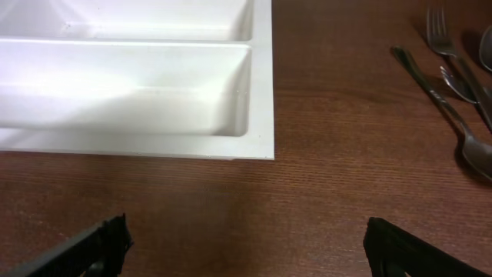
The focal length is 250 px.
Do you know how far the fingertips are from the fork at (441, 45), in mm? Roughly is fine.
The gap is 335 mm.

Do you know how far the fingertips are from the spoon handle at (403, 57), in mm? Roughly is fine.
The gap is 288 mm.

